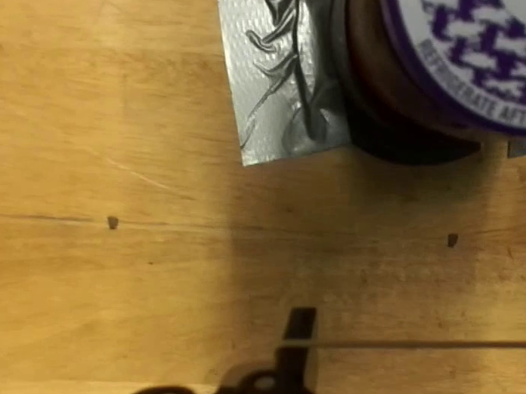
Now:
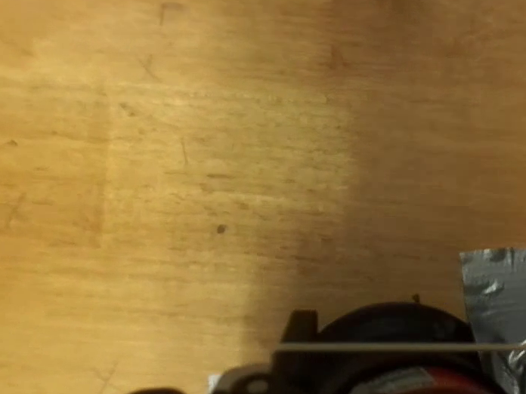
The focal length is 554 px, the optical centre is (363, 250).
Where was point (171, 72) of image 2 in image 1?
out of view
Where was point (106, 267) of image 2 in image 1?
out of view
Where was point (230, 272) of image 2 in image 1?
out of view
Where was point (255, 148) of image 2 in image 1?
out of view
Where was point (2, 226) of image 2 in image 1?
out of view
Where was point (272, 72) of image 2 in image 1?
out of view
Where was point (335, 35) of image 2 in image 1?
out of view
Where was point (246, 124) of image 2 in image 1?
out of view
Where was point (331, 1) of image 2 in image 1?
out of view
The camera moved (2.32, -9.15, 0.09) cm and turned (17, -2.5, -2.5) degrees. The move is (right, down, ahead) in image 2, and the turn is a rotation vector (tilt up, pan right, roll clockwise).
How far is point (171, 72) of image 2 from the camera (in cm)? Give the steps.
Same point in image 1: out of view, so can't triangulate
Depth by eye ~ 24.8 cm
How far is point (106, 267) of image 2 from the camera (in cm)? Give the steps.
Same point in image 1: out of view, so can't triangulate
Depth by eye ~ 24.4 cm
